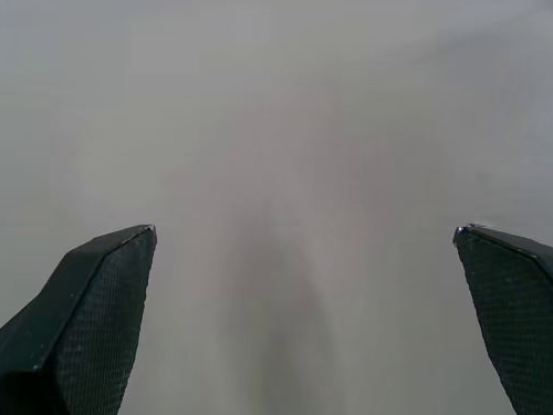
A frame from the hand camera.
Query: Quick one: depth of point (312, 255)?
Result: 158 mm
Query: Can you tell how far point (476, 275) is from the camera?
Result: 94 mm
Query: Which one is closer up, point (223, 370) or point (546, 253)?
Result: Point (546, 253)
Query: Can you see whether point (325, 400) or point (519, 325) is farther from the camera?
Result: Point (325, 400)
